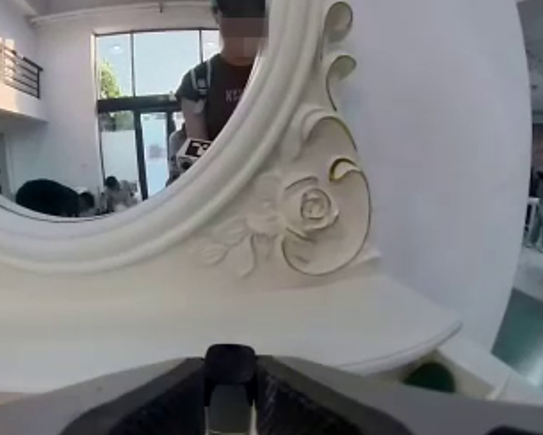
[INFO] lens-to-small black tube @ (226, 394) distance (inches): 4
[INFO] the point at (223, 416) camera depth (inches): 4
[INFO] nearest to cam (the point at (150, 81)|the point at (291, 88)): point at (291, 88)
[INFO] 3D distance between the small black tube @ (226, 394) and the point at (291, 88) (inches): 10
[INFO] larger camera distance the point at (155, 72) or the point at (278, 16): point at (155, 72)
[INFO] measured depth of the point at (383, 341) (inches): 9
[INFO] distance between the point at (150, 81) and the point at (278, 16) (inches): 181
